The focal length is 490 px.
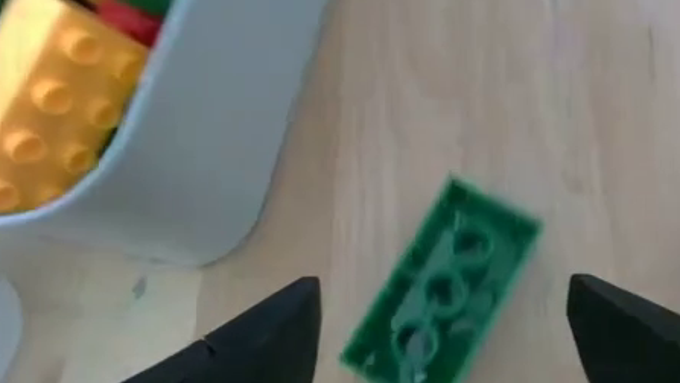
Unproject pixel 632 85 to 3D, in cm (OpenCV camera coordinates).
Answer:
(10.6, -3.9, 17.0)

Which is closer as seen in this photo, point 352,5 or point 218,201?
point 218,201

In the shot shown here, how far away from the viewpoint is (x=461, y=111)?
0.598ft

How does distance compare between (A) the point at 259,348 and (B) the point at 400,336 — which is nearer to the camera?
(A) the point at 259,348

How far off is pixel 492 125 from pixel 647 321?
0.114 m

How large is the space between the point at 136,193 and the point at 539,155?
0.128 metres

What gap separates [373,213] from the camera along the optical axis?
6.97 inches

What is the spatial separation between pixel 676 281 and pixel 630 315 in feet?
0.297

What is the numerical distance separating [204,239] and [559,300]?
116mm

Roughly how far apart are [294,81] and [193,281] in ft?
0.276

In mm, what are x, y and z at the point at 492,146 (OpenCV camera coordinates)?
(55, -16, 175)

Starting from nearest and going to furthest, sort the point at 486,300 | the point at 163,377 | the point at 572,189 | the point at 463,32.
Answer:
the point at 163,377 → the point at 486,300 → the point at 572,189 → the point at 463,32

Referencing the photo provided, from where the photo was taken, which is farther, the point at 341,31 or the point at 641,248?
the point at 341,31

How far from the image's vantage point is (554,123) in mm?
172

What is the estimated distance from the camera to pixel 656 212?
0.153 m

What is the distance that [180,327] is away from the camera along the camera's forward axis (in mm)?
180

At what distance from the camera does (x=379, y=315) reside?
14.4 cm

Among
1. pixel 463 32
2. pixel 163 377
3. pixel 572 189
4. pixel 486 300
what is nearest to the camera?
pixel 163 377

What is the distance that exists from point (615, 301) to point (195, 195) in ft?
0.359

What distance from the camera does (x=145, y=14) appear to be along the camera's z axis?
17.6 cm

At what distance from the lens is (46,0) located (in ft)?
0.466

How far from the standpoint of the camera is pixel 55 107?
14.9 centimetres

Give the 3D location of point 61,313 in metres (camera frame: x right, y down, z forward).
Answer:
(-0.102, 0.046, 0.192)
